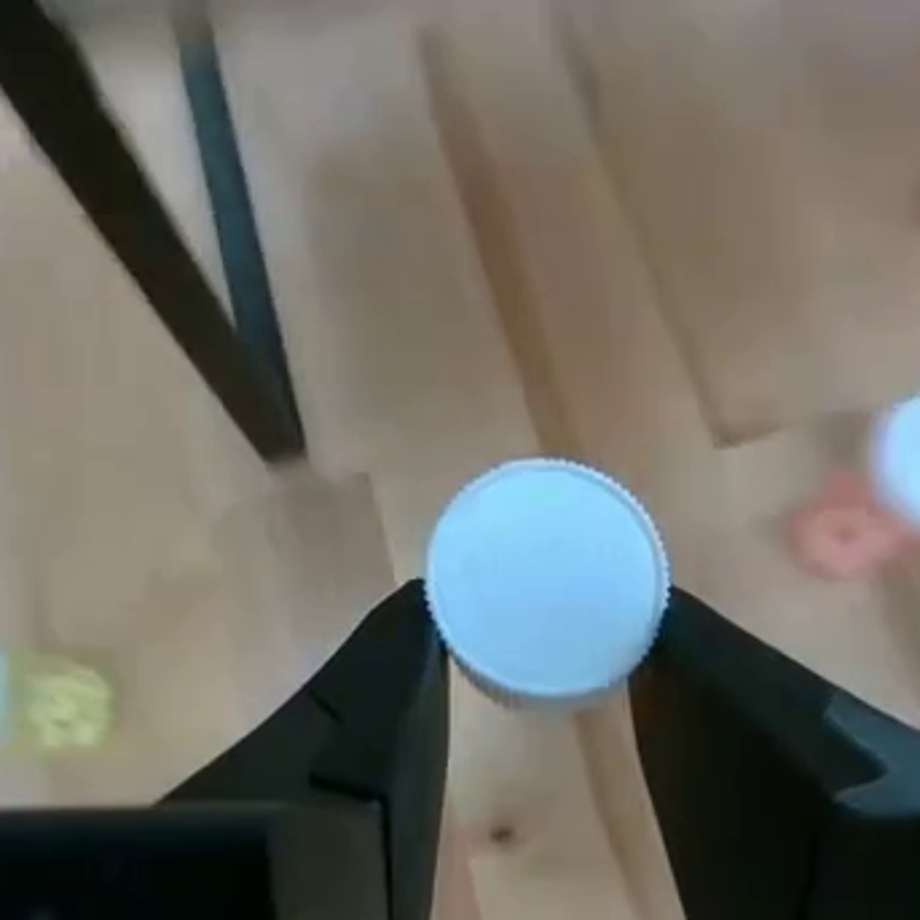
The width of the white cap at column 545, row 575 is 1.1 inches.
